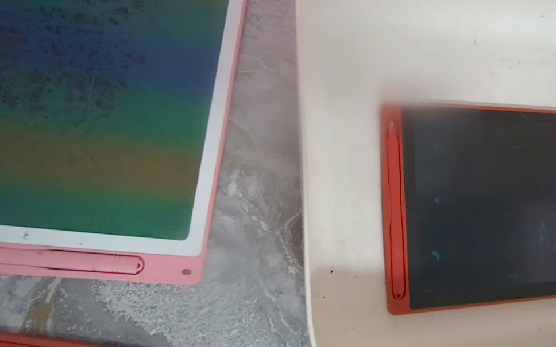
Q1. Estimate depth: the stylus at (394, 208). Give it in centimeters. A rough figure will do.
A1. 26

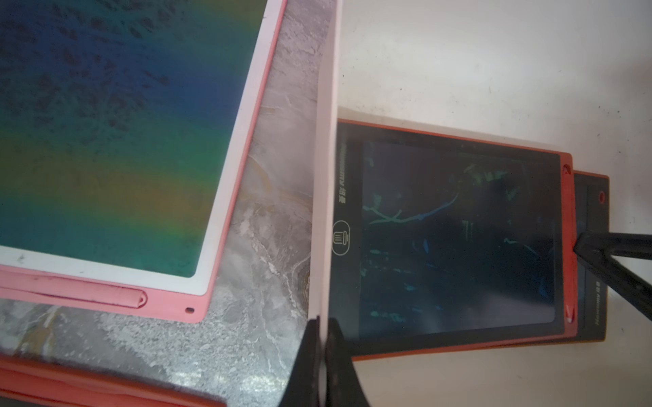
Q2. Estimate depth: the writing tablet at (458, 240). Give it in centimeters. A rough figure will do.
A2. 17

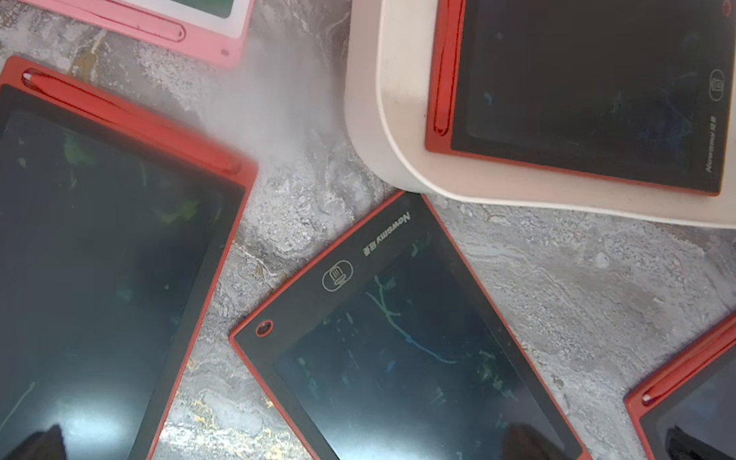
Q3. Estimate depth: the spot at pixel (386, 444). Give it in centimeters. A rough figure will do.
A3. 30

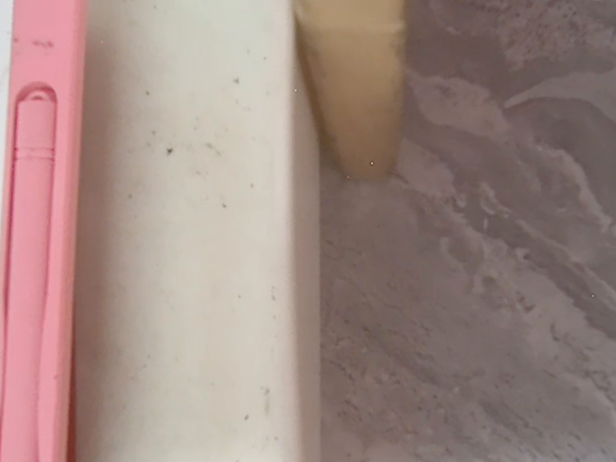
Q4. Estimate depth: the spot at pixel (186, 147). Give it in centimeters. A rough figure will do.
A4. 16

